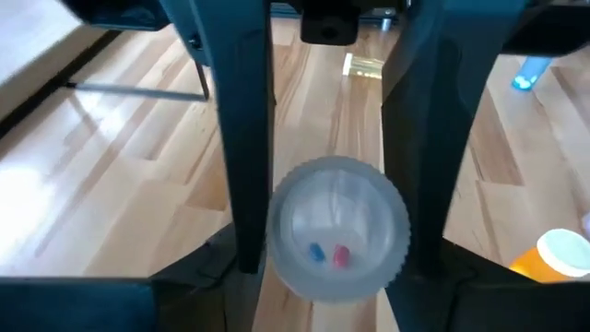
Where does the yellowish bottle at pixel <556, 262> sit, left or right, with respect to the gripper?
Right, I think.
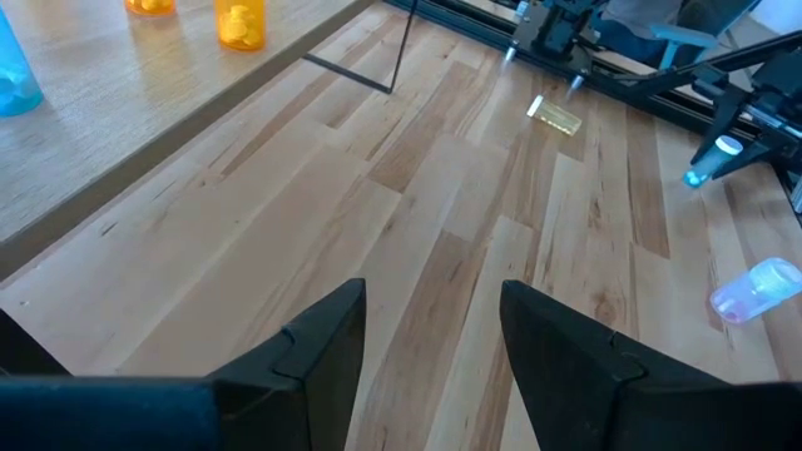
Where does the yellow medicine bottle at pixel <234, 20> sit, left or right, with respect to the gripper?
Left, I think.
